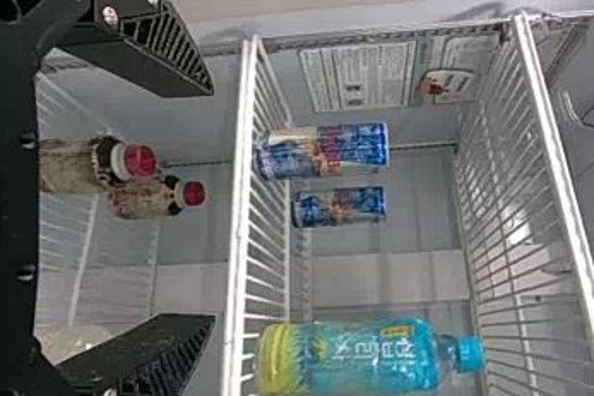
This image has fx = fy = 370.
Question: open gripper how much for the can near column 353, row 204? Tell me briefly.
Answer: Roughly 50 millimetres.

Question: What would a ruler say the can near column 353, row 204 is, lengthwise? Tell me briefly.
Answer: About 127 millimetres.

